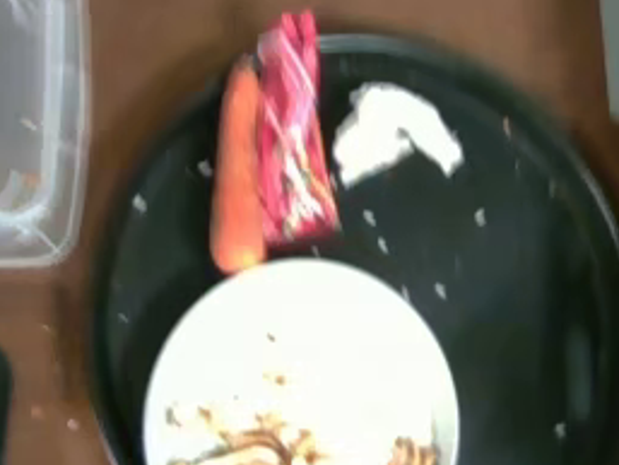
[request] Camera-to-pixel [22, 415] range in cm?
[reply] approximately 42.0 cm
[request] In three-dimensional space, how far apart are pixel [509, 355] and pixel [331, 172] in cm?
[reply] approximately 16.7 cm
[request] Estimate depth: pixel [608, 121]. Use cm.
[reply] approximately 57.9 cm
[request] From where this photo was taken, how far away is pixel [494, 299] in cm?
[reply] approximately 52.0 cm
[request] How far off is pixel [177, 377] from whoever took this picture in cm?
[reply] approximately 43.9 cm
[request] How far is pixel [331, 172] from where the picture was taken in cm?
[reply] approximately 50.0 cm
[request] Pixel [307, 422] is how far from the camera in cm?
[reply] approximately 45.6 cm
